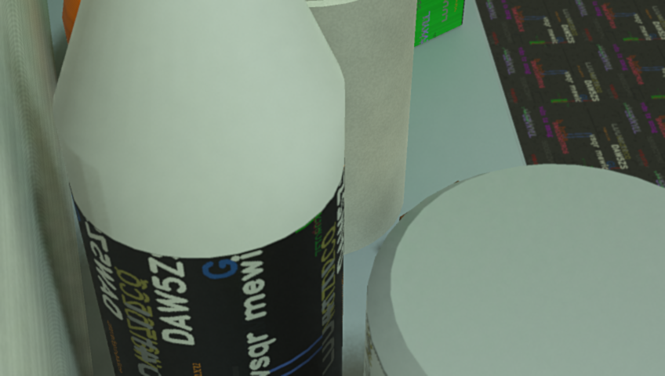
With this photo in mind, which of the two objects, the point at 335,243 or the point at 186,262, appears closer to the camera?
the point at 186,262

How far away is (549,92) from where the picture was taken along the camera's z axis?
6.250 feet

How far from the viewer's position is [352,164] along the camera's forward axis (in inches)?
11.93

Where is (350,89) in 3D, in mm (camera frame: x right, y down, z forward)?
(5, -28, 283)

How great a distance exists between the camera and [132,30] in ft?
0.535

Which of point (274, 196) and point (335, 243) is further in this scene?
point (335, 243)

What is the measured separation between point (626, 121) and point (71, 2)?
1622 millimetres

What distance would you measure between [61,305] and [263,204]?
77 millimetres

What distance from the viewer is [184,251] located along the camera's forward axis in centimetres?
18.2

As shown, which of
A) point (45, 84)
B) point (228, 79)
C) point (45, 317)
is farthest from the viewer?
point (45, 84)

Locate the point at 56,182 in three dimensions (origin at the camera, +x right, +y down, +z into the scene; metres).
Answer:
(-0.080, -0.001, 0.290)

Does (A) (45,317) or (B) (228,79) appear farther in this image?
(A) (45,317)

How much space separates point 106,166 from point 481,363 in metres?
0.072

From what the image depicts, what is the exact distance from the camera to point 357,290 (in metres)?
0.317

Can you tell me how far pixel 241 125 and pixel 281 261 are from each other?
33mm

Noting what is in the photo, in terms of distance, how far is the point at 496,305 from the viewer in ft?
0.554

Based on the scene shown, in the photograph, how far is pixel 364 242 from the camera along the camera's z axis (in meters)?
0.330

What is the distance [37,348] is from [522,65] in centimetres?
186.7

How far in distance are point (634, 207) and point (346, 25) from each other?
108 millimetres

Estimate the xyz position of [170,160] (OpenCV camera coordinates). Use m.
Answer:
(-0.027, -0.005, 0.169)

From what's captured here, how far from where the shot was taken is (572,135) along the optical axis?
1809mm

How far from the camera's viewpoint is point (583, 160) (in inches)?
69.24

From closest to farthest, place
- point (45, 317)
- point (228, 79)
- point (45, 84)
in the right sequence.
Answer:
point (228, 79) < point (45, 317) < point (45, 84)
